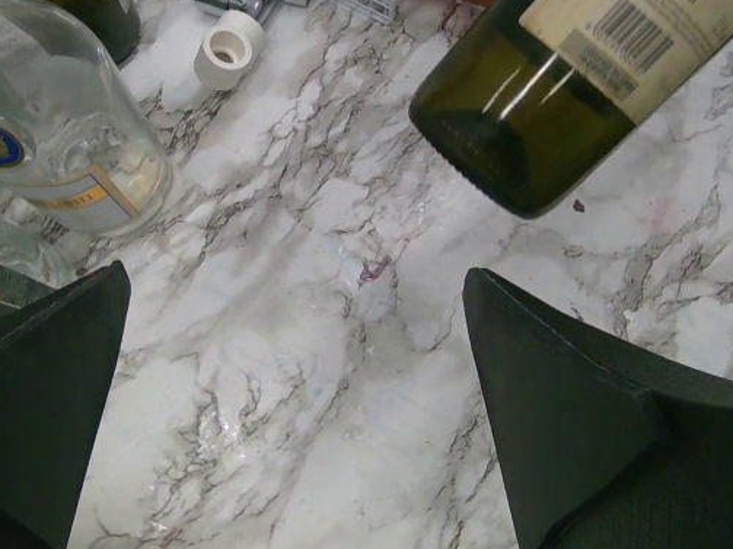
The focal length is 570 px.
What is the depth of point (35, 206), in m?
0.33
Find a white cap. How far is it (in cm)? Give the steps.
Pixel: (230, 48)
Edge pixels: (201, 82), (254, 20)
Size in pixels = √((254 − 201)² + (82 − 20)²) = 82 px
Real size ≈ 5.8 cm
Distance from the camera = focal length × real size ÷ size in pixels = 570 × 5.8 ÷ 82 = 40.3 cm
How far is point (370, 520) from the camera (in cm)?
32.4
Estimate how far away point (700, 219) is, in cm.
37.9
